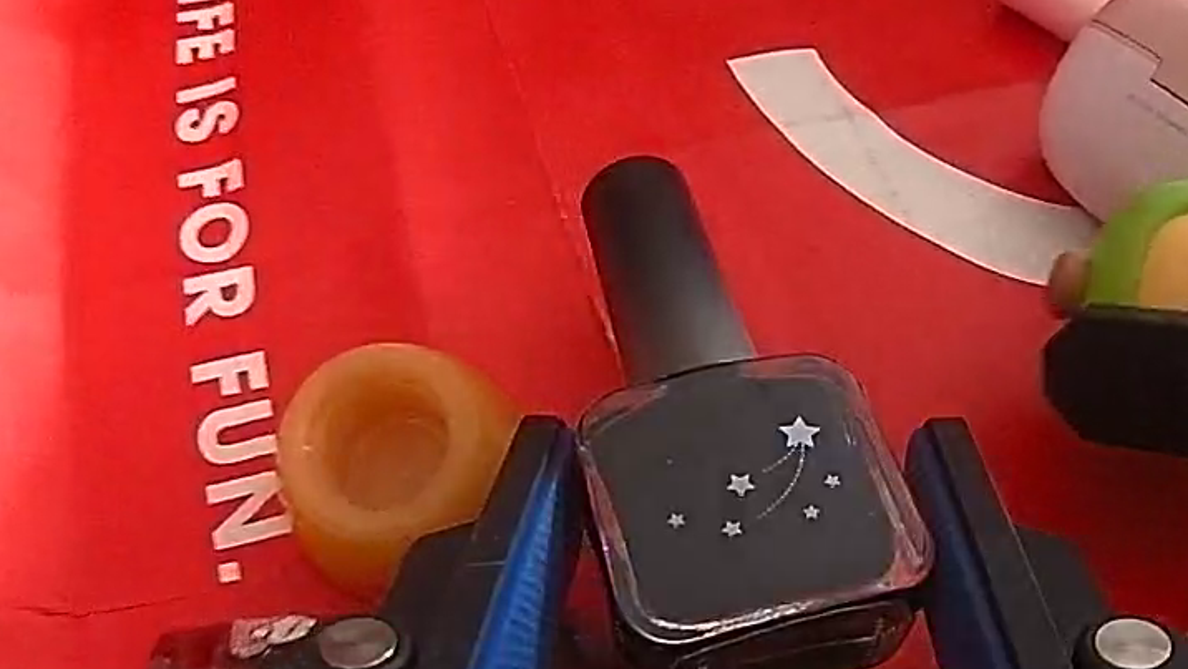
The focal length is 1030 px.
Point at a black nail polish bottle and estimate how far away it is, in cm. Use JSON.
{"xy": [750, 508], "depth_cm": 10.3}
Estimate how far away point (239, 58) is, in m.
0.189
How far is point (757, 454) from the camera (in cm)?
10.8
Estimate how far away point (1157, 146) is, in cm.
17.2
